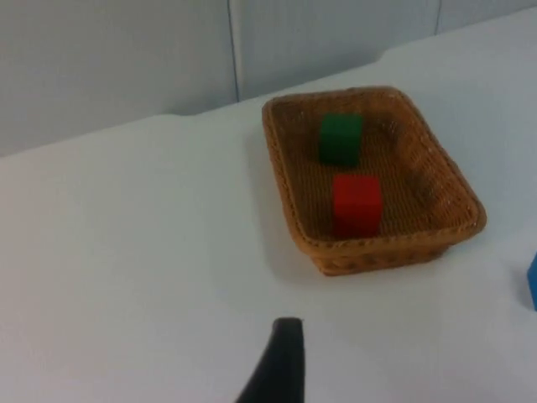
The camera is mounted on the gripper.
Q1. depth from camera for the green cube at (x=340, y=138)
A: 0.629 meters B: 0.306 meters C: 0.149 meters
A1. A

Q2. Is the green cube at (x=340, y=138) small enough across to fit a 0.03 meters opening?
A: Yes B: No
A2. B

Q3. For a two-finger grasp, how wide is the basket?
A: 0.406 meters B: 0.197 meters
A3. B

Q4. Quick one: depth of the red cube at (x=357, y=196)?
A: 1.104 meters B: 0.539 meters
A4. B

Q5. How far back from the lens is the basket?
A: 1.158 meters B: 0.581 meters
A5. B

